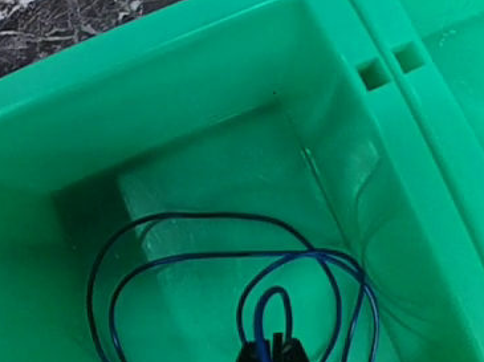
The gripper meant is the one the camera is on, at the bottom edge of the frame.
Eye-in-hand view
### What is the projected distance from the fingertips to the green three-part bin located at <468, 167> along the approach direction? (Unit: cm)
1.9

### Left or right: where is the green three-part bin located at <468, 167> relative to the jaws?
right

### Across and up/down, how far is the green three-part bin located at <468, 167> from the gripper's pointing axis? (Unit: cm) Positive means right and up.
[4.3, 3.9]

